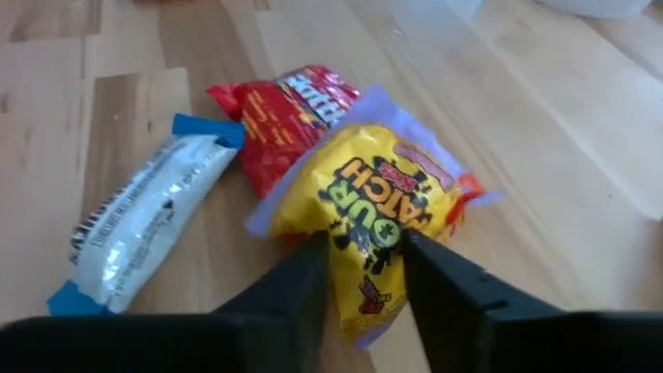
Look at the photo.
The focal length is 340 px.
Of the spot at 347,90 and the red packet near 288,114, the one nearer the lens is the red packet near 288,114.
Relative to the camera, the spot at 390,78 sits at a depth of 0.185 m.
The depth at the spot at 172,38 is 0.191 m.
The red packet near 288,114 and the blue-and-white bar near 145,224 are 0.071 m apart.
Measured from the camera, the yellow Sour Patch packet near 378,211 is 0.100 m away.
The blue-and-white bar near 145,224 and the spot at 447,27 differ in depth, and the closer of them is the blue-and-white bar near 145,224.
The estimated depth of the spot at 261,140 from the camera is 0.137 m.
The depth at the spot at 251,84 is 0.156 m.
